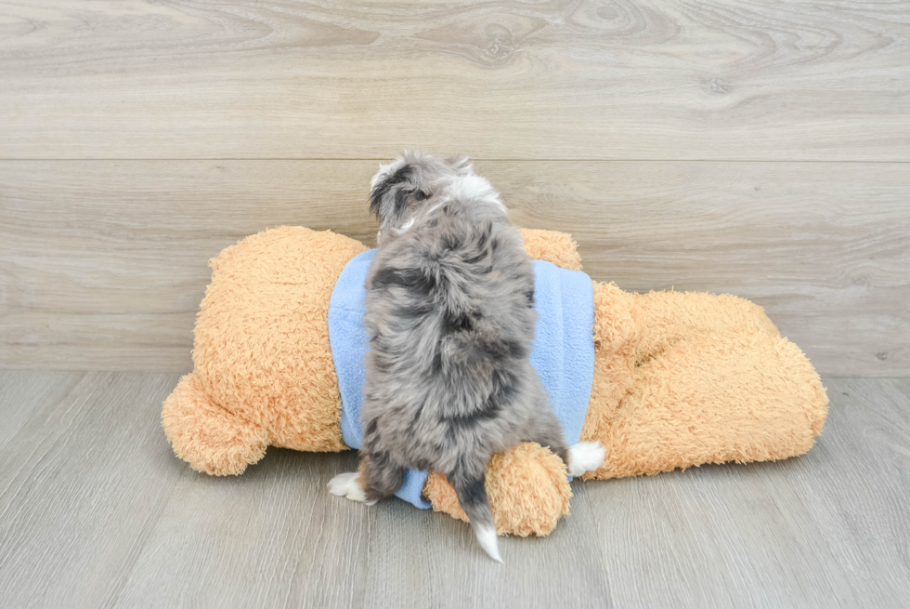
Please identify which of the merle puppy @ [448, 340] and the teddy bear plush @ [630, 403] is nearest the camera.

Pretty sure it's the merle puppy.

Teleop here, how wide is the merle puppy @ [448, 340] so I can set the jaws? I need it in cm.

13.8cm

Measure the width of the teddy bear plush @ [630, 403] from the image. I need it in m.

0.294m, roughly.

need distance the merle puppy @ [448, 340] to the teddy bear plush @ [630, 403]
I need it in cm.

Close to 22.7cm.

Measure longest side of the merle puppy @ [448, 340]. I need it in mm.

Around 340mm long.

